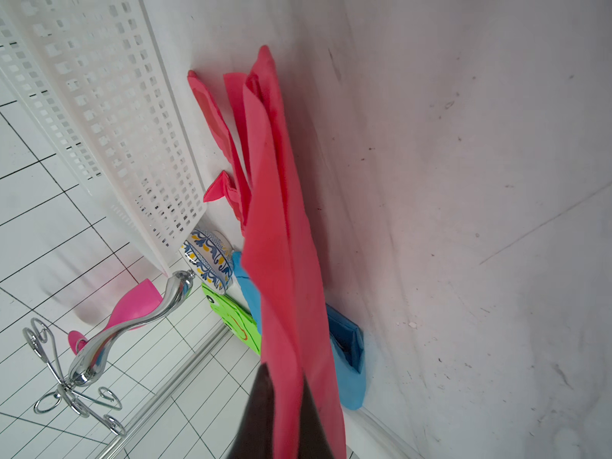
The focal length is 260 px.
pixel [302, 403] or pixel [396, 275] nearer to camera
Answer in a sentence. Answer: When pixel [302, 403] and pixel [396, 275] are compared by distance to the camera, the closer is pixel [302, 403].
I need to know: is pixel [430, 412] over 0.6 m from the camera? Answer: No
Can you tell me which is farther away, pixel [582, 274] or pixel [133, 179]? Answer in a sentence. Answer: Of the pair pixel [582, 274] and pixel [133, 179], the one farther out is pixel [133, 179].
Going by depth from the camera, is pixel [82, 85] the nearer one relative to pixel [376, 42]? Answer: No
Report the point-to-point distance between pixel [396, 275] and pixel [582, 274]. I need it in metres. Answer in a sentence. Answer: The vector from pixel [396, 275] to pixel [582, 274] has a length of 0.101 m.
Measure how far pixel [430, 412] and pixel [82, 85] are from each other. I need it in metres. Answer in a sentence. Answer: The actual distance between pixel [430, 412] and pixel [82, 85] is close to 0.462 m.
